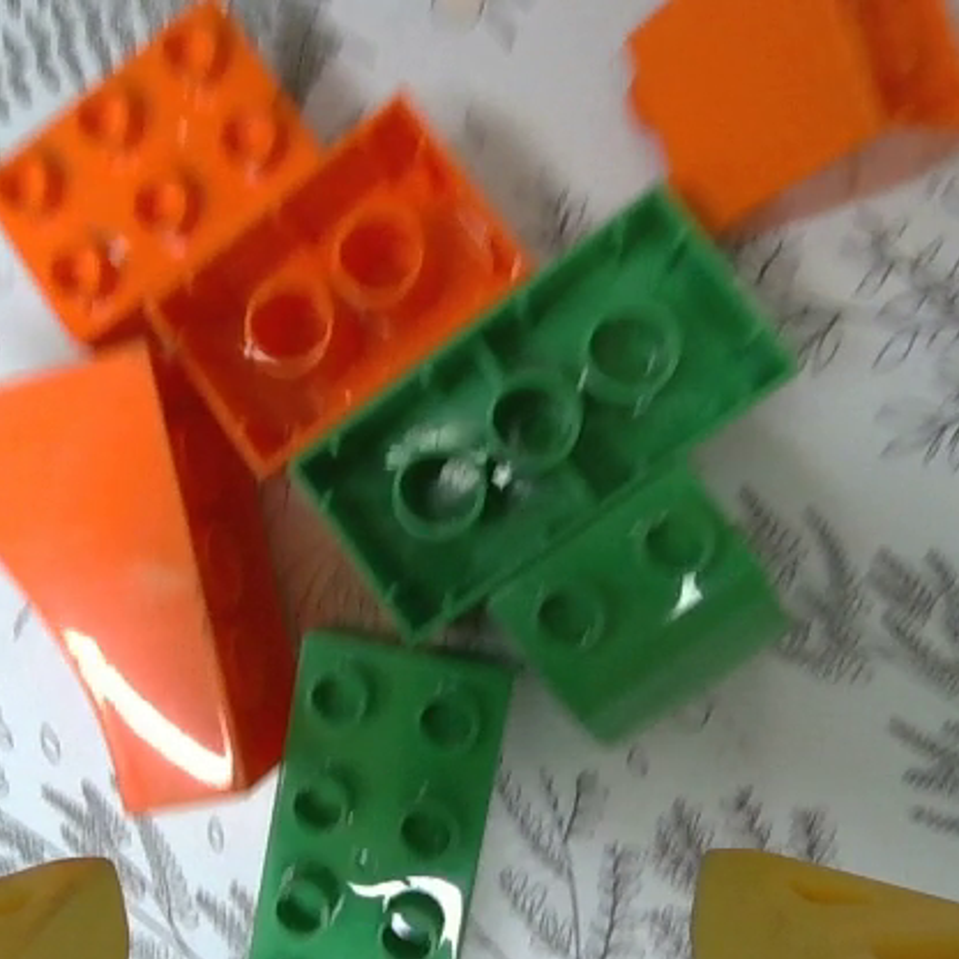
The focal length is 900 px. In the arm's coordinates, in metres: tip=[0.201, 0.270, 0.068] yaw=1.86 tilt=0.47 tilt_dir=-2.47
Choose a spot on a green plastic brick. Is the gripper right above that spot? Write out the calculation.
Green plastic brick: pixel (395, 727)
Spot straight below the gripper: (452, 802)
Error right in the picture ≈ -0.008 m
Error up in the picture ≈ 0.010 m
Picture right, in the arm's axes = (cos(yaw), sin(yaw)) = (cos(1.86), sin(1.86)) = (-0.285, 0.958)
Picture up, in the arm's axes = (-sin(yaw), cos(yaw)) = (-0.958, -0.285)
Move = error right × picture right + error up × picture up = -0.008 × (-0.285, 0.958) + 0.010 × (-0.958, -0.285) = (-0.007, -0.011) m
New position = tip + move = (0.201, 0.270) + (-0.007, -0.011) = (0.194, 0.259) m
Distance to move = √((-0.007)² + (-0.011)²) = 0.013 m
Lined up (within 0.02 m)? 0.013 < 0.02, so yes
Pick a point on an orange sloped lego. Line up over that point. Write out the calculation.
Orange sloped lego: pixel (93, 473)
Spot straight below the gripper: (452, 802)
Error right in the picture ≈ -0.048 m
Error up in the picture ≈ 0.047 m
Picture right, in the arm's axes = (cos(yaw), sin(yaw)) = (cos(1.86), sin(1.86)) = (-0.285, 0.958)
Picture up, in the arm's axes = (-sin(yaw), cos(yaw)) = (-0.958, -0.285)
Move = error right × picture right + error up × picture up = -0.048 × (-0.285, 0.958) + 0.047 × (-0.958, -0.285) = (-0.031, -0.059) m
New position = tip + move = (0.201, 0.270) + (-0.031, -0.059) = (0.170, 0.211) m
Distance to move = √((-0.031)² + (-0.059)²) = 0.067 m
Lined up already (within 0.02 m)? 0.067 ≥ 0.02, so no
